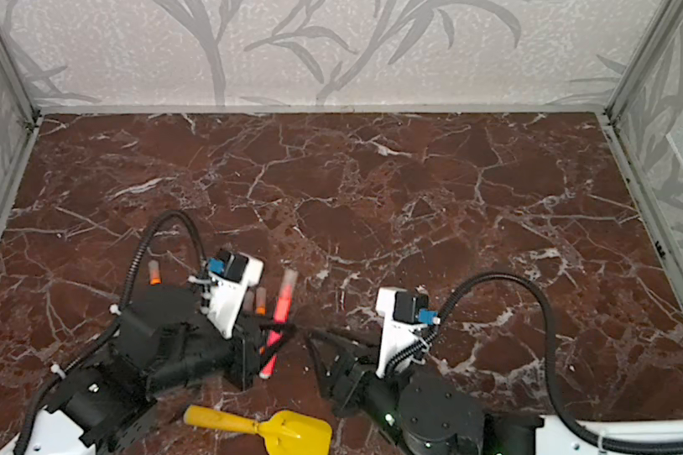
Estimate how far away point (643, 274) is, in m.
1.014
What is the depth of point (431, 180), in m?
1.134
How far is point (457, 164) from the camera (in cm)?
115.8
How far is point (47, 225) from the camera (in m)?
1.071
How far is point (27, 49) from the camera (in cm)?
115.9
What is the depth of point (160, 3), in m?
1.095
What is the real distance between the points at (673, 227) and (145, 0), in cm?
102.8
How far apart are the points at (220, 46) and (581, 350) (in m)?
0.796
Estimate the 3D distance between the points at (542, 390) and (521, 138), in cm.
49.6
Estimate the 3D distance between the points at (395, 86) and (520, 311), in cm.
50.0
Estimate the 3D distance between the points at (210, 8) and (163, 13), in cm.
8.5
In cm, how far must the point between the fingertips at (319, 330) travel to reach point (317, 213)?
36.9
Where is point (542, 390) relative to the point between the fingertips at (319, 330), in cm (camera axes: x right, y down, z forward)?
32.4, 12.7, 15.1
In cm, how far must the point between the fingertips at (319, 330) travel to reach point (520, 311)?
40.1
